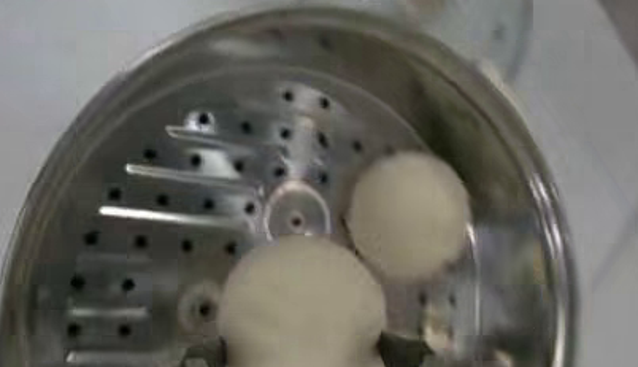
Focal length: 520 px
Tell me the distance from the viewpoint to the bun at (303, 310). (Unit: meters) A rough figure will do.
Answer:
0.23 meters
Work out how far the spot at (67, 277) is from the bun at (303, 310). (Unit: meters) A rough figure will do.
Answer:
0.12 meters
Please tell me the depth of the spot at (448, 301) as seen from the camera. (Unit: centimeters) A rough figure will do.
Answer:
34 centimeters
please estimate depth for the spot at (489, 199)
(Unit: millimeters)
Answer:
331 millimeters
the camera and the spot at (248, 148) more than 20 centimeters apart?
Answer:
Yes
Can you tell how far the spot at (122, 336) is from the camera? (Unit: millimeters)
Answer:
257 millimeters
